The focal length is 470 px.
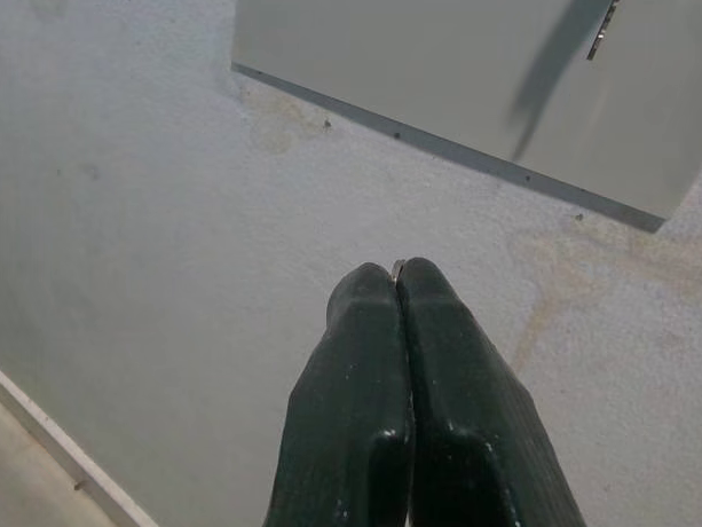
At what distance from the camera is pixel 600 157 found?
0.230 m

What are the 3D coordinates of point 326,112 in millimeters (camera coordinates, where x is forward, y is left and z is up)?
(313, 16, 103)

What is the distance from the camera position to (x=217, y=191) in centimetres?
40.2

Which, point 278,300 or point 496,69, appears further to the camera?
point 278,300

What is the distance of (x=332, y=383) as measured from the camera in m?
0.063

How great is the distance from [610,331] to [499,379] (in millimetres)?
232

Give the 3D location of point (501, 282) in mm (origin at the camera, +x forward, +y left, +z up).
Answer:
(286, -93, -11)

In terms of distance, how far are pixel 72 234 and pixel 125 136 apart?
202 millimetres

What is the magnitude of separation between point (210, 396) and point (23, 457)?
664mm

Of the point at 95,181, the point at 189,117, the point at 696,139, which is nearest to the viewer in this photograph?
the point at 696,139

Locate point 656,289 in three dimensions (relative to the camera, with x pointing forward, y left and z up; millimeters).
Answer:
(239, -158, -13)

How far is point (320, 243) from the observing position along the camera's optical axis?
0.356 m

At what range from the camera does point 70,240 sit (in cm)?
58.8

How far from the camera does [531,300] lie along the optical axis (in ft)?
0.914

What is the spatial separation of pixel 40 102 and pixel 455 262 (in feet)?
1.665

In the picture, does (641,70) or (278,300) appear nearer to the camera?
(641,70)

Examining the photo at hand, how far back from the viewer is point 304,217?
1.169 feet

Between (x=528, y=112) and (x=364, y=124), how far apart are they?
0.340 feet

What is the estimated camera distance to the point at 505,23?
23.2 centimetres

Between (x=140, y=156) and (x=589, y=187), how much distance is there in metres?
0.395

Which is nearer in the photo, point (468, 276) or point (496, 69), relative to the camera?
point (496, 69)

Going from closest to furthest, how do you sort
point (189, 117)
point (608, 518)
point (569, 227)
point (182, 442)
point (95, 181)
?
point (569, 227) → point (608, 518) → point (189, 117) → point (95, 181) → point (182, 442)

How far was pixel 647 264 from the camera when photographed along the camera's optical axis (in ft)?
0.777
